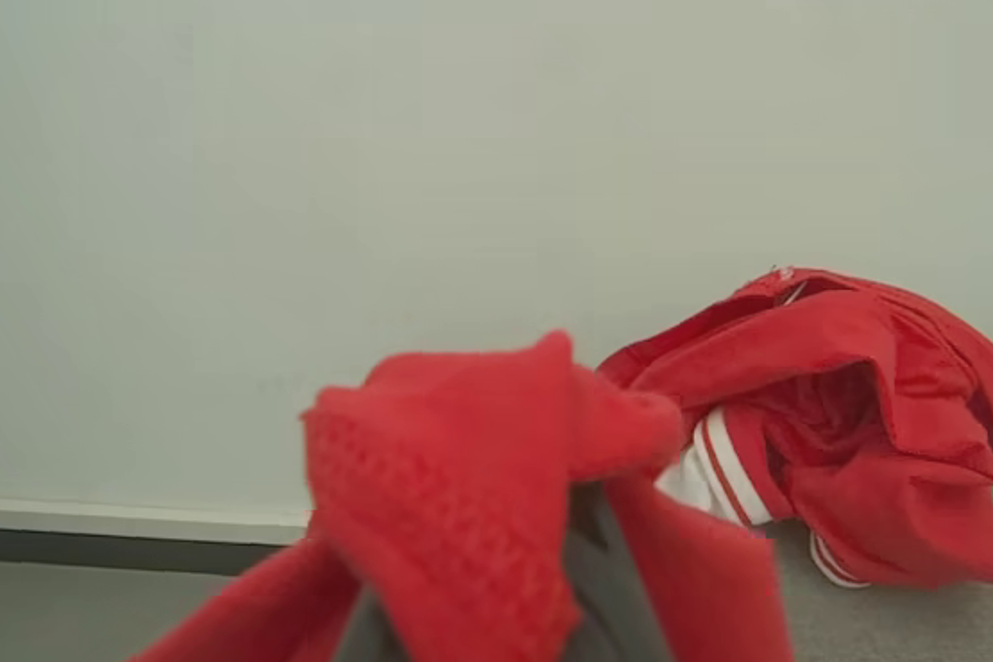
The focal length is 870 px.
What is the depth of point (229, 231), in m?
0.65
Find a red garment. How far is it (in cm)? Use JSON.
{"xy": [874, 401], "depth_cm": 33.7}
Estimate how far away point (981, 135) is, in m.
0.61
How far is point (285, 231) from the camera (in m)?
0.65
